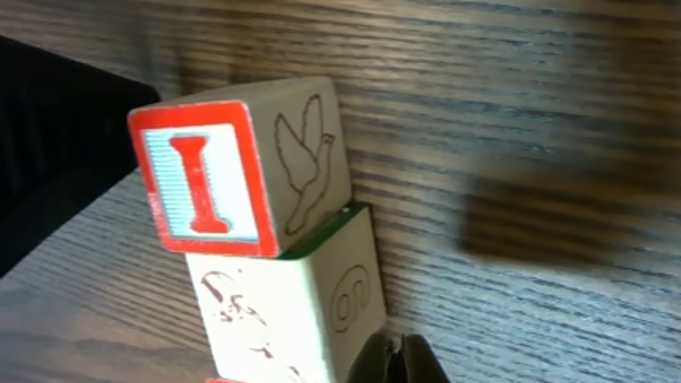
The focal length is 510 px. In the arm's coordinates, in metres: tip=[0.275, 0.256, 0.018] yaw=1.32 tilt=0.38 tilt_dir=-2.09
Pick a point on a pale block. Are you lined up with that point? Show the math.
Pale block: pixel (289, 311)
Where the gripper would land: (436, 288)
Gap right in the picture ≈ -0.020 m
Gap up in the picture ≈ 0.006 m (as if seen from straight overhead; perspective puts the point's pixel below the landing spot)
Picture right, in the arm's axes = (cos(yaw), sin(yaw)) = (cos(1.32), sin(1.32)) = (0.248, 0.969)
Picture up, in the arm's axes = (-sin(yaw), cos(yaw)) = (-0.969, 0.248)
Move = gap right * picture right + gap up * picture up = -0.020 * (0.248, 0.969) + 0.006 * (-0.969, 0.248) = (-0.011, -0.018) m
Target = tip + move = (0.275, 0.256) + (-0.011, -0.018) = (0.264, 0.238) m
Length of the move = sqrt((-0.011)^2 + (-0.018)^2) = 0.021 m
Lined up (within 0.02 m)? 0.021 >= 0.02, so no
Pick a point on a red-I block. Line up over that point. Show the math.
Red-I block: pixel (243, 169)
Where the gripper would land: (436, 288)
Gap right in the picture ≈ -0.027 m
Gap up in the picture ≈ 0.034 m
Picture right, in the arm's axes = (cos(yaw), sin(yaw)) = (cos(1.32), sin(1.32)) = (0.248, 0.969)
Picture up, in the arm's axes = (-sin(yaw), cos(yaw)) = (-0.969, 0.248)
Move = gap right * picture right + gap up * picture up = -0.027 * (0.248, 0.969) + 0.034 * (-0.969, 0.248) = (-0.040, -0.018) m
Target = tip + move = (0.275, 0.256) + (-0.040, -0.018) = (0.235, 0.238) m
Length of the move = sqrt((-0.040)^2 + (-0.018)^2) = 0.044 m
Lined up before the move (within 0.02 m)? 0.044 >= 0.02, so no
